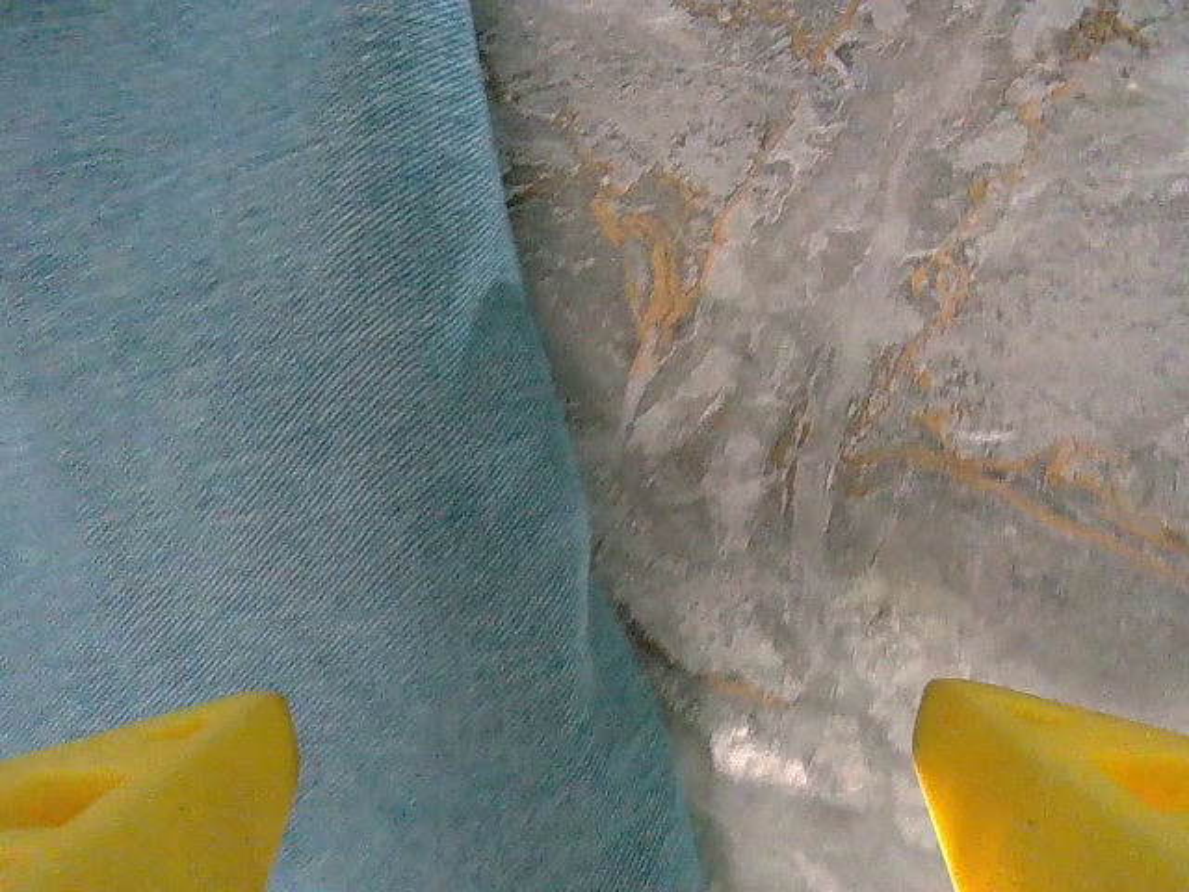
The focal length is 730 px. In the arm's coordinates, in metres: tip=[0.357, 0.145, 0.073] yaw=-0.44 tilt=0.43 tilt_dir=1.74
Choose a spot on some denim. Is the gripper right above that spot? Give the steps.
Denim: pixel (290, 478)
Where the gripper would land: (673, 594)
Error right in the picture ≈ -0.055 m
Error up in the picture ≈ 0.029 m
Picture right, in the arm's axes = (cos(yaw), sin(yaw)) = (cos(-0.44), sin(-0.44)) = (0.905, -0.426)
Picture up, in the arm's axes = (-sin(yaw), cos(yaw)) = (0.426, 0.905)
Move = error right * picture right + error up * picture up = -0.055 * (0.905, -0.426) + 0.029 * (0.426, 0.905) = (-0.037, 0.050) m
Goal = tip + move = (0.357, 0.145) + (-0.037, 0.050) = (0.320, 0.195) m
Distance to move = sqrt((-0.037)^2 + 0.050^2) = 0.062 m
Lined up (within 0.02 m)? 0.062 >= 0.02, so no
